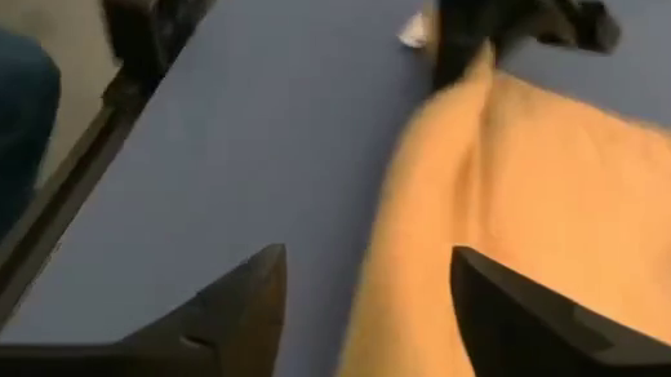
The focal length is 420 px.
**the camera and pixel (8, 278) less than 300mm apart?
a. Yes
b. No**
a

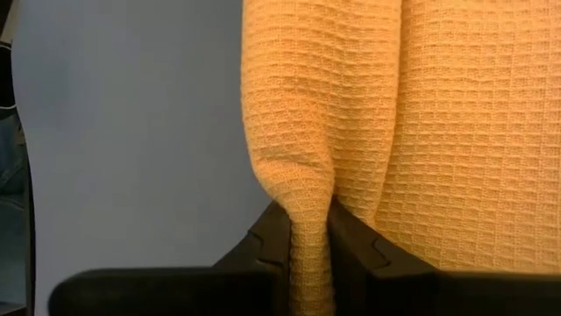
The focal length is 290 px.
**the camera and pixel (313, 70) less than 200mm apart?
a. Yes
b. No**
a

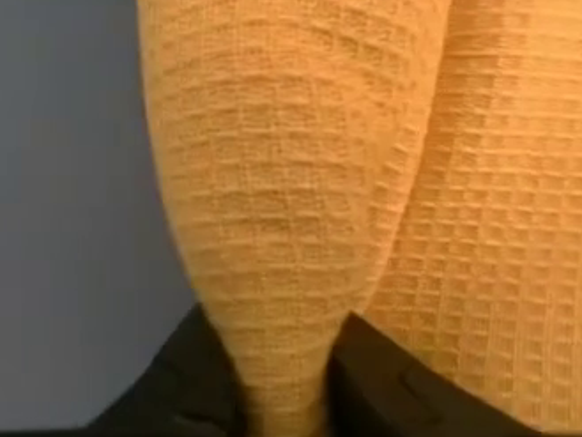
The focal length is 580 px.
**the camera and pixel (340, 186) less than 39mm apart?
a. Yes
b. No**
b

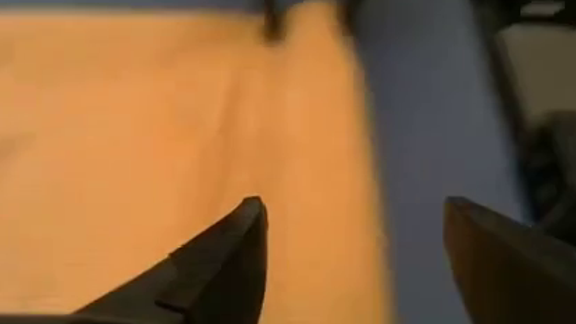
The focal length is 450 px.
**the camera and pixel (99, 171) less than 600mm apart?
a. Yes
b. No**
a

